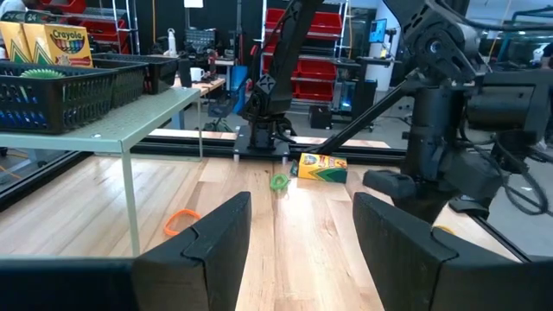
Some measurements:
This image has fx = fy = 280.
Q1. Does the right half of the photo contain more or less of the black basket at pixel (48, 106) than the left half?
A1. less

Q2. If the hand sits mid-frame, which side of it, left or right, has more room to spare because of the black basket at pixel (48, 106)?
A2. right

